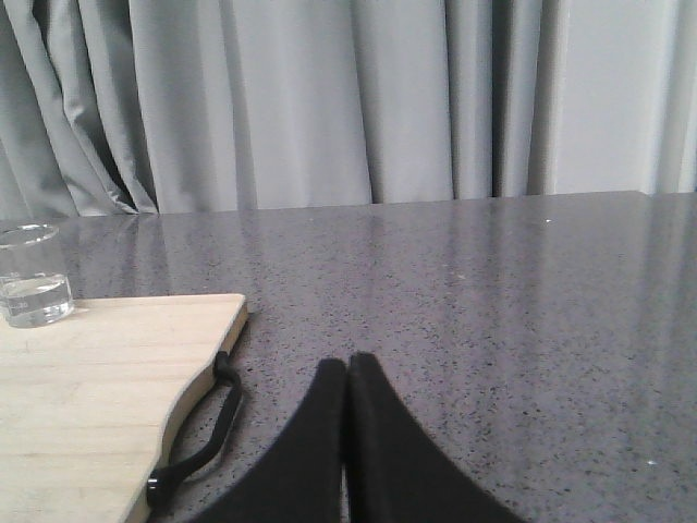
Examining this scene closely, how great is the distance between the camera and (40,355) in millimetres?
332

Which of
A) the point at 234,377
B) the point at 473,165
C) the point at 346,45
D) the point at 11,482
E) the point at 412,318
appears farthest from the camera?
the point at 473,165

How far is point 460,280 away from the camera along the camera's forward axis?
45.5cm

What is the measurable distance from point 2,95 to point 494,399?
69.9 centimetres

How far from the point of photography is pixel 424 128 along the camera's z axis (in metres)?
0.70

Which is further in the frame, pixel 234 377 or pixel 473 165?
pixel 473 165

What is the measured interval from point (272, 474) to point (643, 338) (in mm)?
343

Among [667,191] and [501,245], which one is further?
[667,191]

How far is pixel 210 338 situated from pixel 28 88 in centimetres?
54.7

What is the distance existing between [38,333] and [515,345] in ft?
1.04

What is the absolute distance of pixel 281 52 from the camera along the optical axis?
0.67m

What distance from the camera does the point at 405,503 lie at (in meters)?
0.06

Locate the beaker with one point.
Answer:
(33, 290)

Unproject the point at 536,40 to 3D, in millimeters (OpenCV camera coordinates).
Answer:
(224, -256, 657)

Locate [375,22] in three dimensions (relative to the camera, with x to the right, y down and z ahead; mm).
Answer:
(28, -283, 665)

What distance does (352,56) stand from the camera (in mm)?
675

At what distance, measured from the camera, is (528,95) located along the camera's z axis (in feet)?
2.23

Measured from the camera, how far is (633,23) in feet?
2.11
